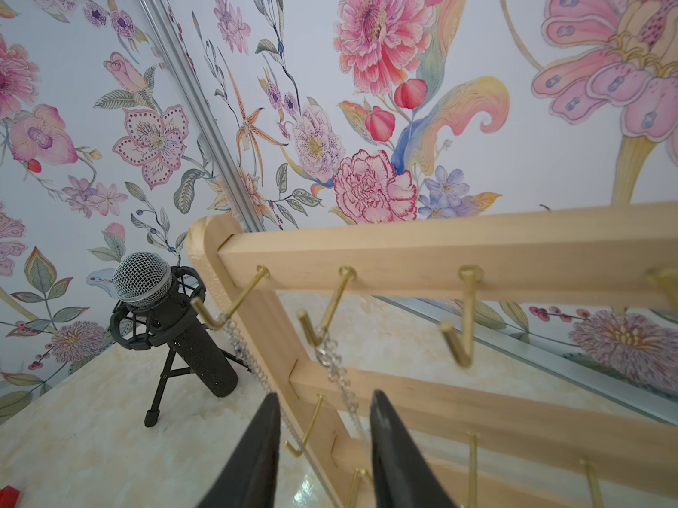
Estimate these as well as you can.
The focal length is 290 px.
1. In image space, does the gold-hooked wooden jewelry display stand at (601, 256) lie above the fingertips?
Yes.
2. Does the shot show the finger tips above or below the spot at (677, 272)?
The finger tips appear below the spot at (677, 272) in the shot.
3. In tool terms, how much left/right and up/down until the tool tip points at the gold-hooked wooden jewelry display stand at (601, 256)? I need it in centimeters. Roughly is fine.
Just 7cm to the right and 5cm up.
